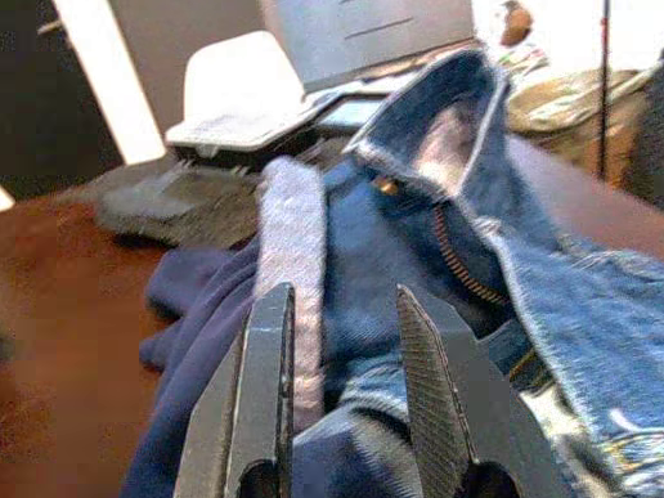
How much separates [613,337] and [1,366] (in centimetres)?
35.7

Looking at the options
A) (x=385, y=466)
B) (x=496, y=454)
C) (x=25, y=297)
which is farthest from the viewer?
(x=25, y=297)

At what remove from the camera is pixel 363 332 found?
0.20 metres

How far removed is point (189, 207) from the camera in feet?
1.50

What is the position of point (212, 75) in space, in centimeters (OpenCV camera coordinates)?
(-26.7, -38.9, 114.7)

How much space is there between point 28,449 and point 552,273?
0.28 metres

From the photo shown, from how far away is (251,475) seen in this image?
0.07 metres

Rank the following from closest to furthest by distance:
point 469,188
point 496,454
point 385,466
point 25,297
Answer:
point 496,454
point 385,466
point 469,188
point 25,297

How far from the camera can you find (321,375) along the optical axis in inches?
7.06

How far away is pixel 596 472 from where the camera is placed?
163mm

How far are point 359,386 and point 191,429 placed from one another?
0.11m

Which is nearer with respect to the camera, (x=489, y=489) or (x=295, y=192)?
(x=489, y=489)

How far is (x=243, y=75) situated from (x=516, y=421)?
1.18 metres

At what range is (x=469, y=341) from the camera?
0.09 meters

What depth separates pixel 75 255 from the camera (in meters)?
0.46

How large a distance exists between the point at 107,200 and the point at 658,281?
46.0 centimetres

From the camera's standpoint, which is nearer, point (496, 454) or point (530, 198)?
point (496, 454)

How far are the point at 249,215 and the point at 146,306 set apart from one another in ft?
0.37

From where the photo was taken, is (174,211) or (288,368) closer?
(288,368)

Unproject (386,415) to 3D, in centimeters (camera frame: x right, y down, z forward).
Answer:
(1.6, 4.9, 15.8)

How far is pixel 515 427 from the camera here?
0.07 m

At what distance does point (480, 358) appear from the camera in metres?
0.09

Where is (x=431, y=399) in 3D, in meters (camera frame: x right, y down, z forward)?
(0.016, 0.024, 0.086)
